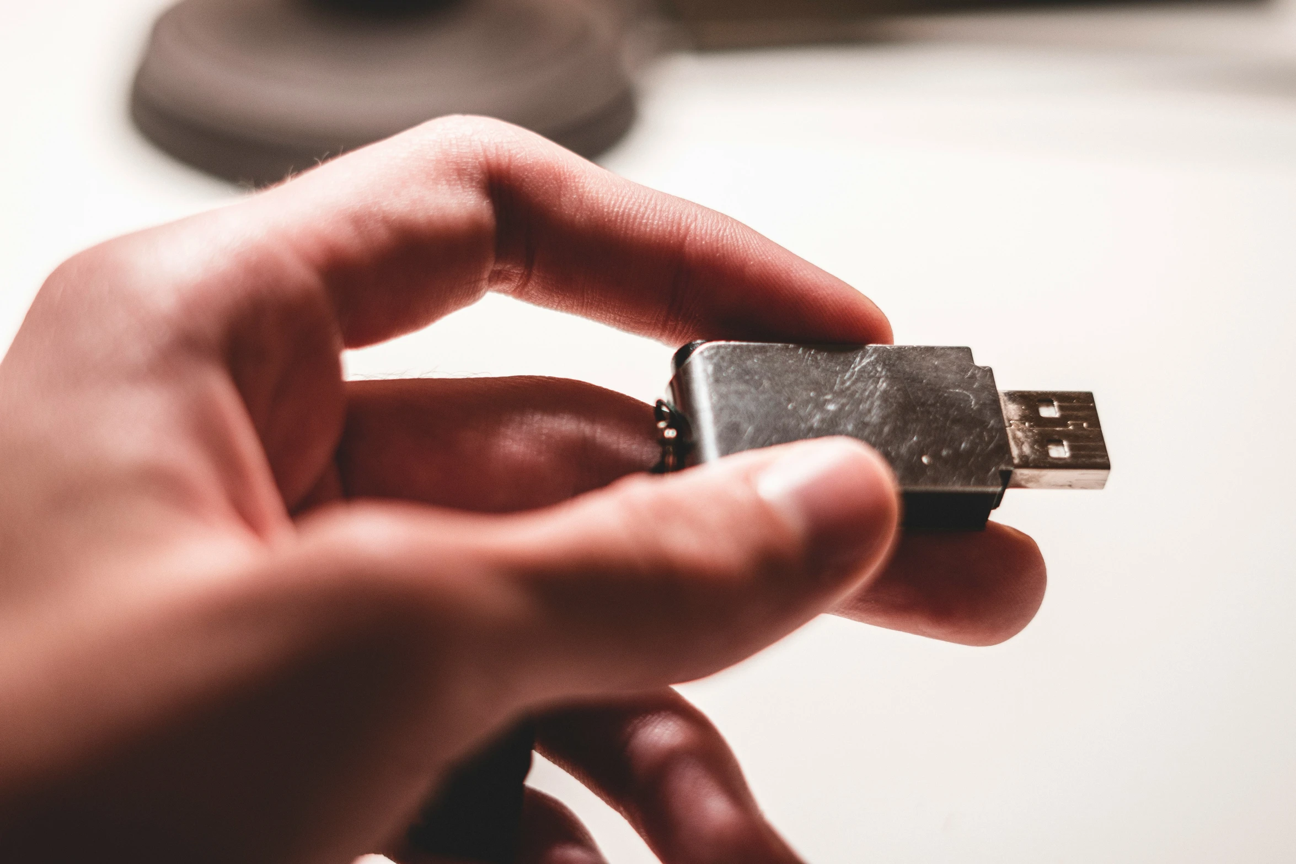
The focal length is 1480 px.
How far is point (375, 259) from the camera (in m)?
0.172
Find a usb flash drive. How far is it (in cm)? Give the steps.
Position in the image: (890, 416)
Edges: (673, 385), (1104, 455)
Apparent size = √((1104 − 673)² + (455 − 385)²) = 437 px
Real size ≈ 5.1 cm
Distance = focal length × real size ÷ apparent size = 1480 × 5.1 ÷ 437 = 17.3 cm
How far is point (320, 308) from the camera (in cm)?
16.5
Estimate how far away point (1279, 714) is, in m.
0.192
